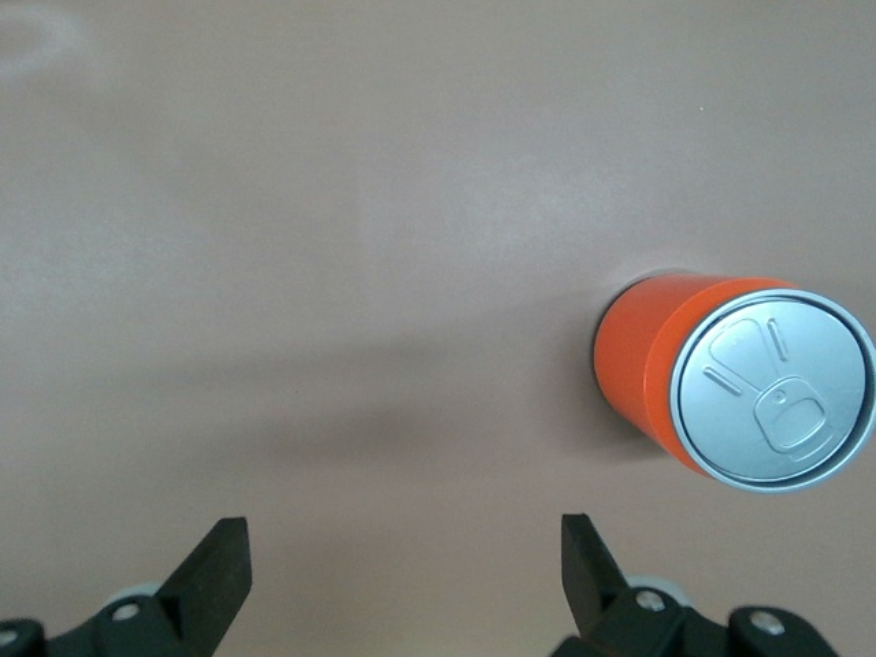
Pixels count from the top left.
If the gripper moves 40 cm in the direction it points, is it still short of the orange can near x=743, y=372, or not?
No
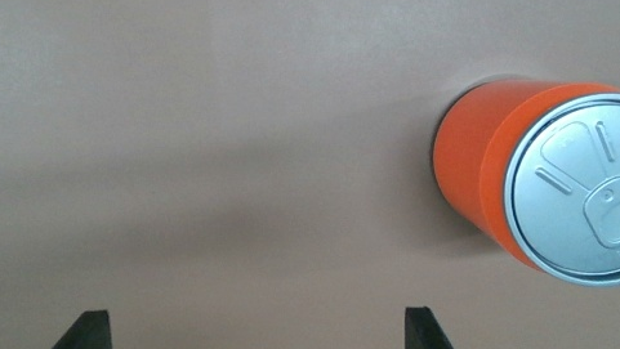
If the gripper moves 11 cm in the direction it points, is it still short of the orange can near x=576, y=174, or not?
Yes
